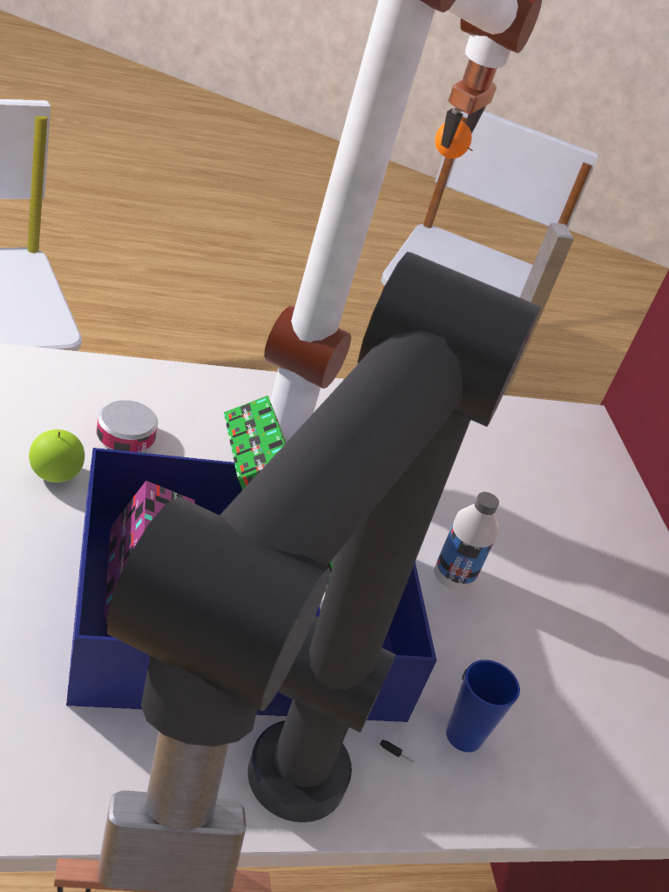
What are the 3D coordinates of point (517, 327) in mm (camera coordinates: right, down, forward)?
(112, -72, 649)

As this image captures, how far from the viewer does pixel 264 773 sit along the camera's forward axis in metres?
1.14

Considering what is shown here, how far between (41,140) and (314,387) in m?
1.33

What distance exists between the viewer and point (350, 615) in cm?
91.4

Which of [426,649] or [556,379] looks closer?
[426,649]

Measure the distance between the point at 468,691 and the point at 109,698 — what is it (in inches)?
15.84

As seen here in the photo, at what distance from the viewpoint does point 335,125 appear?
4.68 m

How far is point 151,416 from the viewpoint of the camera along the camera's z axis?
153.1cm

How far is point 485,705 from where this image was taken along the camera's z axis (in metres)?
1.19

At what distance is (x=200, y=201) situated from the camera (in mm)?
4008

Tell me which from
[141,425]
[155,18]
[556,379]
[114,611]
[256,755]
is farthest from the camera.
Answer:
[155,18]

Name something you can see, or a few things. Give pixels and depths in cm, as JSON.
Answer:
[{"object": "can", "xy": [126, 426], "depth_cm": 150.4}, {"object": "bottle", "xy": [468, 543], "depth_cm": 140.6}]

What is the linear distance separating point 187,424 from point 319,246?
37.4 centimetres

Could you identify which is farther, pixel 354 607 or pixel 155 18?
pixel 155 18

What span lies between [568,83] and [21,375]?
10.812 ft

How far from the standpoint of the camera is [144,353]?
10.570 feet

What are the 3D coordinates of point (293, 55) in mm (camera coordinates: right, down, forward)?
(-174, -1682, 4569)

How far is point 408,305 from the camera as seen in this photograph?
65.5 cm
